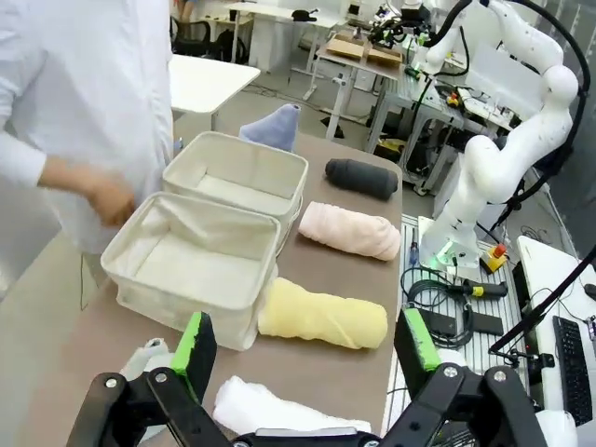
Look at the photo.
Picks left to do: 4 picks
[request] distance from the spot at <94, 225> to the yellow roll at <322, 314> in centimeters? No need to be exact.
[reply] 53
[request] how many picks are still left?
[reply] 4 picks left
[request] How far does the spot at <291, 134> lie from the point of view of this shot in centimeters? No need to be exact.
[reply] 95
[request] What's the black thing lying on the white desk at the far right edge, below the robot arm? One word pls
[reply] Keyboard
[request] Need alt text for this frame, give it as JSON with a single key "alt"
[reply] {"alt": "Gripper view of a brown table with rolled cloths beside two open bins, with a person and a robot arm nearby"}
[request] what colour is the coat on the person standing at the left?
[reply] The coat is white.
